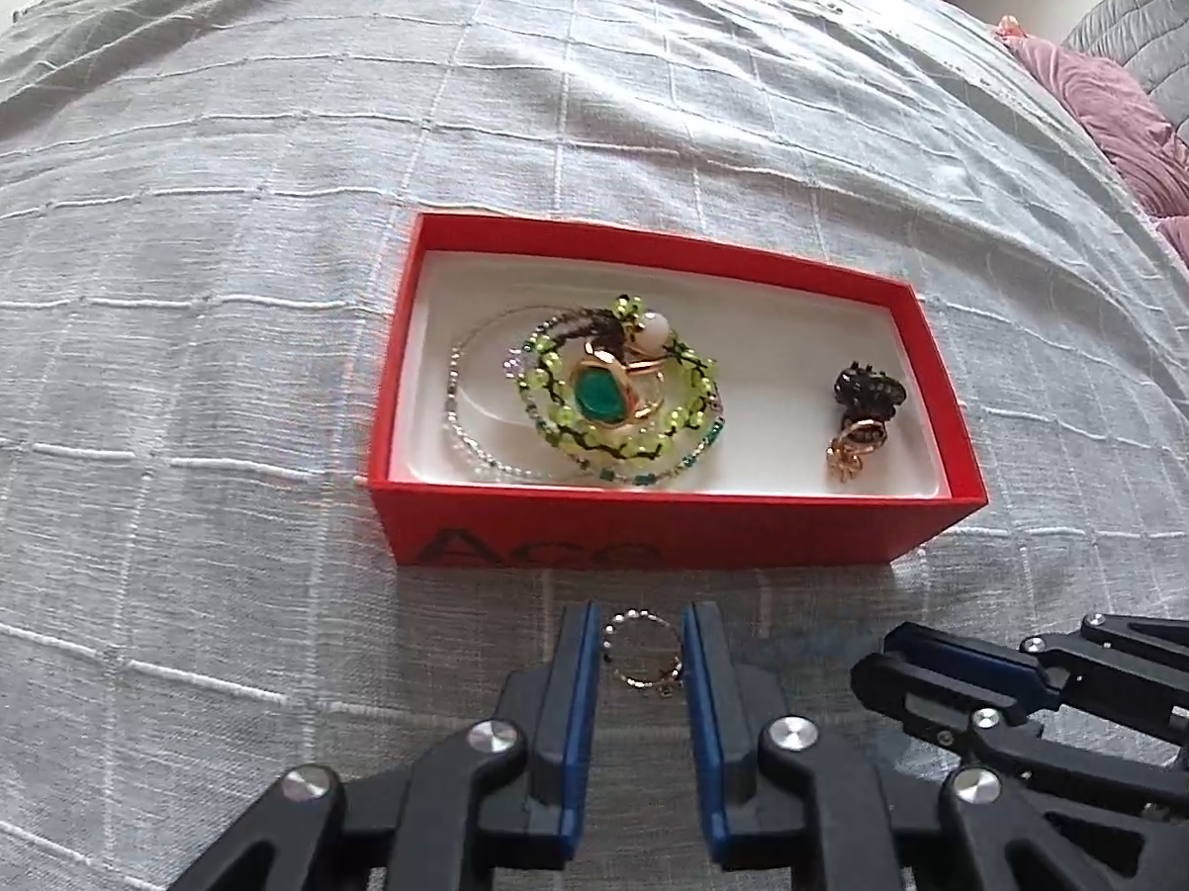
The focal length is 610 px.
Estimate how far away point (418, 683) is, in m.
0.159
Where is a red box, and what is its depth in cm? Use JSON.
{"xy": [664, 527], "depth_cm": 16.0}
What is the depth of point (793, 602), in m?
0.202
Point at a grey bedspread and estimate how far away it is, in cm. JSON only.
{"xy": [168, 339], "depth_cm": 18.1}
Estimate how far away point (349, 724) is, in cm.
14.8
